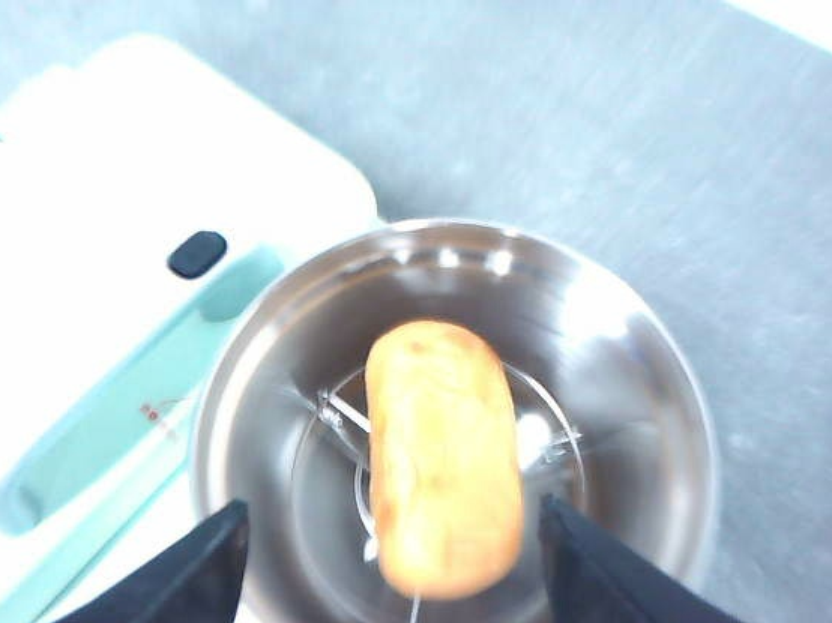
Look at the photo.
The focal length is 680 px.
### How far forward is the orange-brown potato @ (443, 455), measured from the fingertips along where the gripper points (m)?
0.076 metres forward.

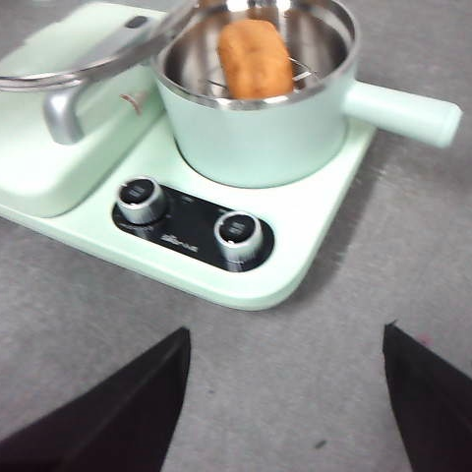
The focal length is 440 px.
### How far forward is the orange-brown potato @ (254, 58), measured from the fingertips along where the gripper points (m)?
0.245 metres forward.

